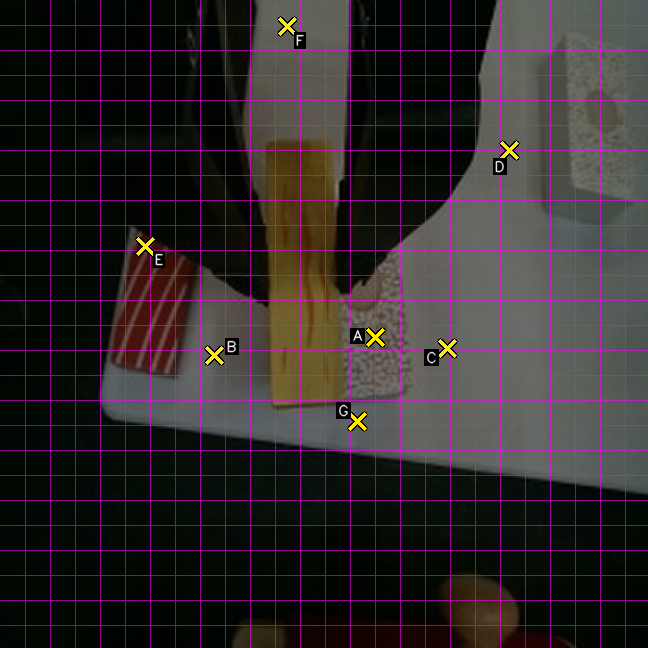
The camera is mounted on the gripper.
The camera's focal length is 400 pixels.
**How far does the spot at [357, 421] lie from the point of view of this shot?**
It's roughly 17.1 centimetres from the lens.

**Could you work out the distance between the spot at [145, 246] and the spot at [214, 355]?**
Best guess: 4.4 centimetres.

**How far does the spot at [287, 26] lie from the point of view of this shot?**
The depth is 19.8 centimetres.

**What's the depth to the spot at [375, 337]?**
Around 17.6 centimetres.

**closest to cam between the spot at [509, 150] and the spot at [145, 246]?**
the spot at [145, 246]

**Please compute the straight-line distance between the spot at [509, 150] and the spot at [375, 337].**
Estimated: 10.7 centimetres.

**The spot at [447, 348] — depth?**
I'd say 18.2 centimetres.

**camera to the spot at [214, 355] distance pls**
Maybe 16.5 centimetres.

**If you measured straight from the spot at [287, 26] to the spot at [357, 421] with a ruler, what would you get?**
I'd say 15.0 centimetres.

